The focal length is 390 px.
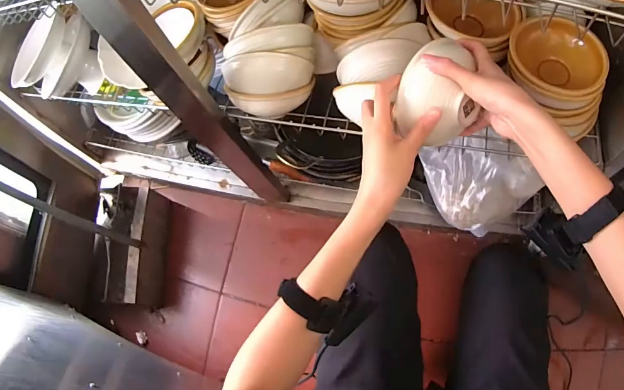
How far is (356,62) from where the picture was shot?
458 mm

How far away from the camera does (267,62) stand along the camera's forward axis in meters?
0.468

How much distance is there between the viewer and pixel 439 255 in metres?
0.817

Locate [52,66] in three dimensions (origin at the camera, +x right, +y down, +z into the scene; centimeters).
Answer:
(-46.5, -20.2, 54.1)

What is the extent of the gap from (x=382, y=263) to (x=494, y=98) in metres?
0.338

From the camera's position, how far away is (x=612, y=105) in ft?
1.263

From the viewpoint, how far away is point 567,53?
37.0cm

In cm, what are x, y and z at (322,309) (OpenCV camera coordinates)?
(0.7, 10.5, 34.5)

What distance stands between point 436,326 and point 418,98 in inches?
22.38

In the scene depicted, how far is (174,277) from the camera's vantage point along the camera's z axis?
944 mm

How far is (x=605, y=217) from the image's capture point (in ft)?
0.816

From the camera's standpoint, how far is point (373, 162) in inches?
14.41

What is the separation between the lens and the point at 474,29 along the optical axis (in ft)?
1.517

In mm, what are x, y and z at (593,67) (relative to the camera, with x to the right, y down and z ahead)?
(339, -146, 360)

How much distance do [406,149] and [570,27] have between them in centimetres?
27.6
